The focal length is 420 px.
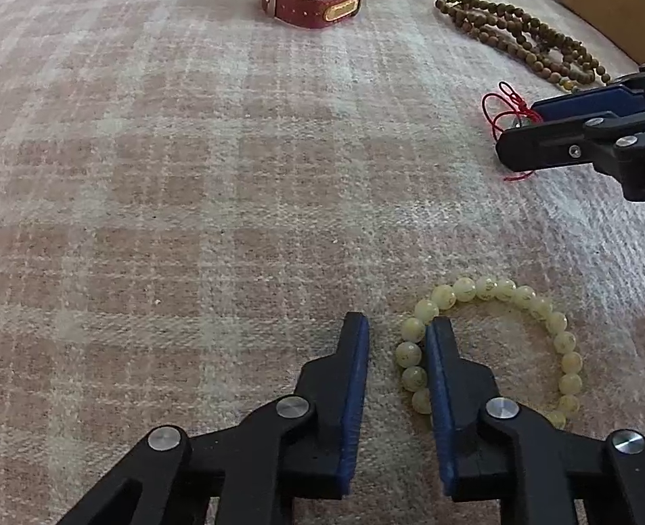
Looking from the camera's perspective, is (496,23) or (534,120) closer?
(534,120)

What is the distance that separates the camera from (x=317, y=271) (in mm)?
129

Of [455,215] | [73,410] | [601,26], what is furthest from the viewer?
[601,26]

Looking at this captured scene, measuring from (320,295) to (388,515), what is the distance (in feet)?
0.219

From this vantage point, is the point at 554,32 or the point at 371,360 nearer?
the point at 371,360

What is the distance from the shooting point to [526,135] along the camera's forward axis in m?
0.143

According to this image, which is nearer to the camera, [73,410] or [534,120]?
[73,410]

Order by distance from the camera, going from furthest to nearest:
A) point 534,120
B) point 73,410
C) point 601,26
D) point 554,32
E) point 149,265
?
point 601,26
point 554,32
point 534,120
point 149,265
point 73,410

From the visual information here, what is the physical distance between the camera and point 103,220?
0.128 metres

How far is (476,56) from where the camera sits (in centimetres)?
20.0

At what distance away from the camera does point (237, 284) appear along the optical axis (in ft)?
0.408

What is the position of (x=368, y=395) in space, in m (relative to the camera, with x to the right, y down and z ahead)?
(0.012, 0.037, 0.113)

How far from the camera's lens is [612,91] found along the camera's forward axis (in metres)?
0.138

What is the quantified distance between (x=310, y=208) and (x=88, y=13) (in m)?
0.196

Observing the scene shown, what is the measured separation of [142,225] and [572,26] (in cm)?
34.1

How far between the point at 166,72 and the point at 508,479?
0.191m

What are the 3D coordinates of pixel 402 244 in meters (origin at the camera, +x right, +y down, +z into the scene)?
(0.026, -0.006, 0.136)

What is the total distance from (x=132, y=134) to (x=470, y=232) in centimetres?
13.4

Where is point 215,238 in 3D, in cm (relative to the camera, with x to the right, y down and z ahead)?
(-3.4, -0.7, 13.1)

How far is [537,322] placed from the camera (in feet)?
0.415

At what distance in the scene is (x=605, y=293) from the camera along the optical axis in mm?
133

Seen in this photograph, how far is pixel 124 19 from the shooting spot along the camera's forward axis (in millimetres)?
186

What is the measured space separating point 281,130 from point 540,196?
0.355ft
